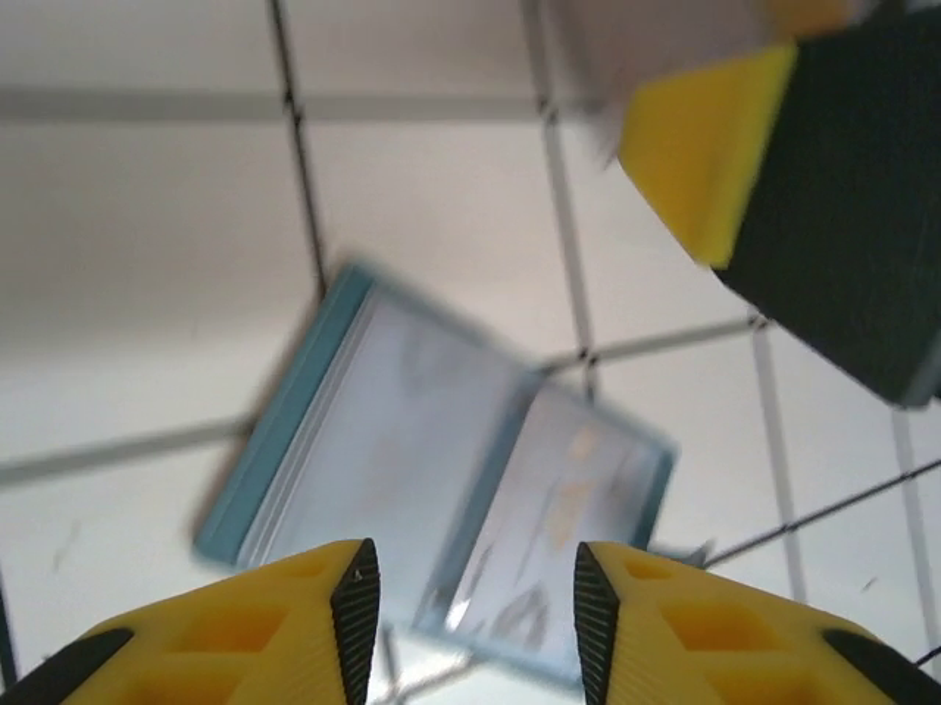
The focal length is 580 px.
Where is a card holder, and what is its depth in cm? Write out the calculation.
Location: (441, 470)
Opposite edges: (383, 622), (524, 362)
Apparent span = sqrt((524 - 383)^2 + (622 - 362)^2) = 296 px
Real span: about 10.3 cm
Depth = focal length * real span / apparent span = 580 * 10.3 / 296 = 20.2 cm
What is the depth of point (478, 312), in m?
0.215
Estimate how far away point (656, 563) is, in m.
0.079
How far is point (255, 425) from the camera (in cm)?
18.1
